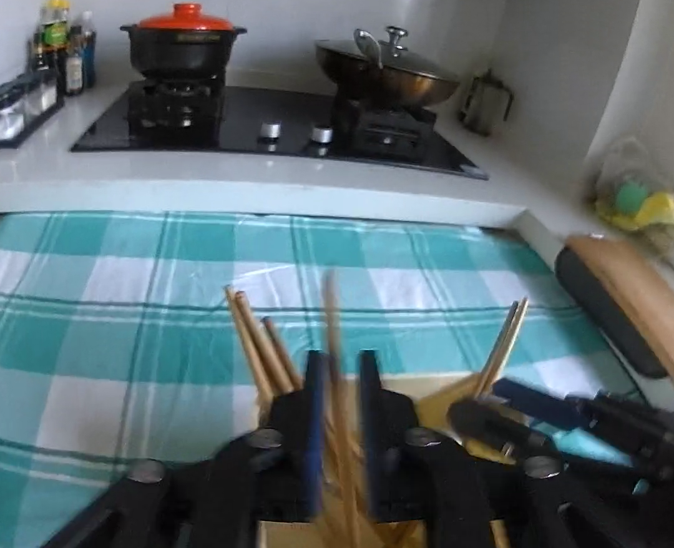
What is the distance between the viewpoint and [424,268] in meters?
0.524

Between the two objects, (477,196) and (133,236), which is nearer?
(133,236)

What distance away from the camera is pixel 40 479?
20.4 centimetres

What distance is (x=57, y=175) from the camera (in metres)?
0.430

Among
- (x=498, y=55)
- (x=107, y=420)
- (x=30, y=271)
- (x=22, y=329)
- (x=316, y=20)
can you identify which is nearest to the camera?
(x=107, y=420)

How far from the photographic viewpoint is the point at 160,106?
61.2 centimetres

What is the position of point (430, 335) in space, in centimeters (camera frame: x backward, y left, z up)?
(-42.8, -10.7, -7.0)

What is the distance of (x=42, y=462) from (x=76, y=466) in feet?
0.109

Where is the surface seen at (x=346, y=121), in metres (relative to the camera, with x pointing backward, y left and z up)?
(-0.758, -0.019, 0.317)

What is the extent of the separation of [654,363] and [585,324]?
14.2cm

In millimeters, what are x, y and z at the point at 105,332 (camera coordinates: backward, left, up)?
(-331, 229, -60)

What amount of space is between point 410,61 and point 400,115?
11.6cm

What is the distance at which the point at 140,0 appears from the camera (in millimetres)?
688

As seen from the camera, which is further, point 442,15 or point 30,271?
point 442,15

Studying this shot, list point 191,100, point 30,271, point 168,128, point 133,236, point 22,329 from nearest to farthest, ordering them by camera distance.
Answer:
1. point 22,329
2. point 30,271
3. point 133,236
4. point 168,128
5. point 191,100

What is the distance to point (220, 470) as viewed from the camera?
67 millimetres

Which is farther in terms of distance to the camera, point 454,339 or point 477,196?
point 477,196

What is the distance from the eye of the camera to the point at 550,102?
0.794 meters

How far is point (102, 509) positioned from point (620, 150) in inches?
39.06

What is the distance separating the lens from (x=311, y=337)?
391mm

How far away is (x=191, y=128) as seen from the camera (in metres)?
0.603

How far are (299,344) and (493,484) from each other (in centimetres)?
32.1

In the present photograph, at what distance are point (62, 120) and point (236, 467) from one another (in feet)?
2.601
